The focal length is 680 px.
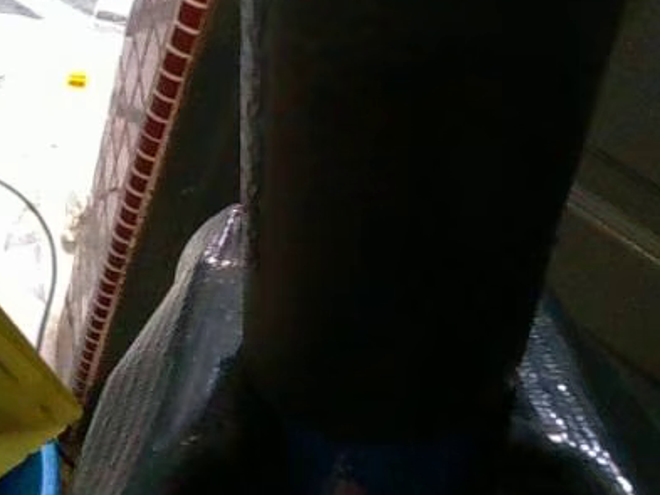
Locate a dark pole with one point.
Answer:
[422,106]

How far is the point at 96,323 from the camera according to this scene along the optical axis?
680mm

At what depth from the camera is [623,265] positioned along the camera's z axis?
0.48 metres

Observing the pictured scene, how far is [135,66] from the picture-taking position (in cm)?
54.7

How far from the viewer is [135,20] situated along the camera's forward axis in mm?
566

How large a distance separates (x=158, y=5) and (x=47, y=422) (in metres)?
0.36

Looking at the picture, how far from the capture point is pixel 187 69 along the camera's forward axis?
0.45 meters

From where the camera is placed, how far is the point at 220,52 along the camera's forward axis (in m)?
0.44

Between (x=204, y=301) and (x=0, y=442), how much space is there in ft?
1.93

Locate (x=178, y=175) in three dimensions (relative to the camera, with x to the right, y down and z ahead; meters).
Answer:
(-0.120, -0.057, 0.528)

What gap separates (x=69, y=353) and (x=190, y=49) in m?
0.49

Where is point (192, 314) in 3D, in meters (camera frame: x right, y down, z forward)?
(-0.013, 0.006, 0.064)

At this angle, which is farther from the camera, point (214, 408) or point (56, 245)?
point (56, 245)

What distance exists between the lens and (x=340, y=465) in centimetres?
6.3

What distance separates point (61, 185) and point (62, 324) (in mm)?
312

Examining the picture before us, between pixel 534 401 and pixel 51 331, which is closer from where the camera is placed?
pixel 534 401

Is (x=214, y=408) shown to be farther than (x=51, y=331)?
No

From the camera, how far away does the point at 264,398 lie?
0.203 ft
